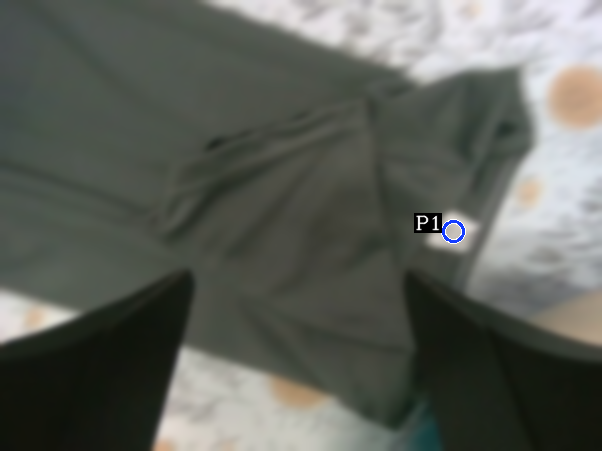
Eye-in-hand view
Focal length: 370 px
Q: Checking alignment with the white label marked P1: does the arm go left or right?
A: right
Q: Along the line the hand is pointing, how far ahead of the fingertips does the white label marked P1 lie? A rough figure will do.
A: roughly 78 mm
